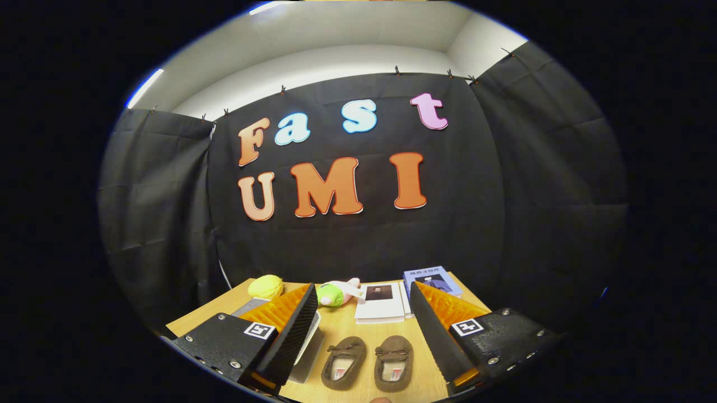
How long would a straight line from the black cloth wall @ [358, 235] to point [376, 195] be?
approx. 0.231 m
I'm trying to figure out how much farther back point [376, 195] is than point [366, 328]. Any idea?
approx. 0.402 m
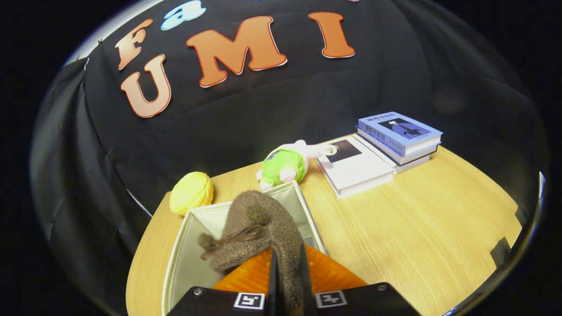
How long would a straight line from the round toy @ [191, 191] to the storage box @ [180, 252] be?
approx. 0.316 m
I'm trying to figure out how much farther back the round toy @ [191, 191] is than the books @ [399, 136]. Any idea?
approx. 0.075 m
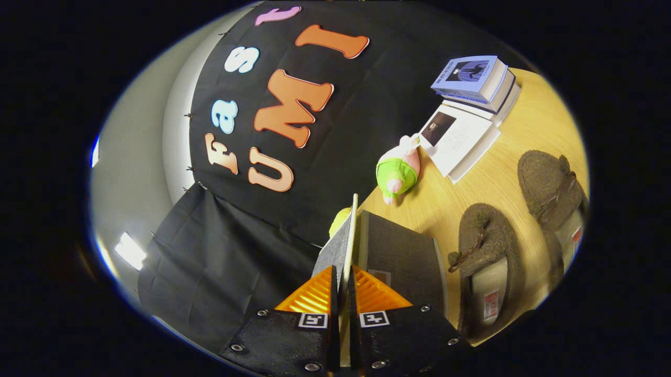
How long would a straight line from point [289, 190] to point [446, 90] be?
approx. 0.885 m
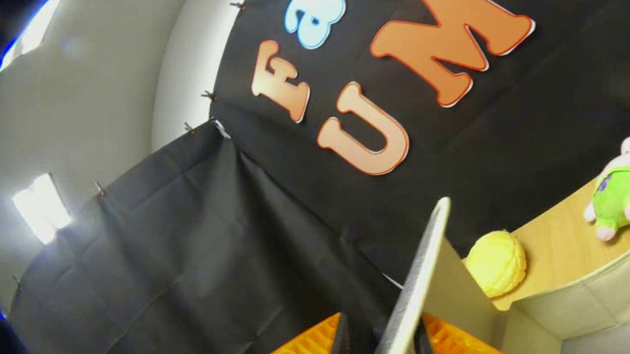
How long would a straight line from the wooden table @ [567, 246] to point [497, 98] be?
approx. 0.419 m
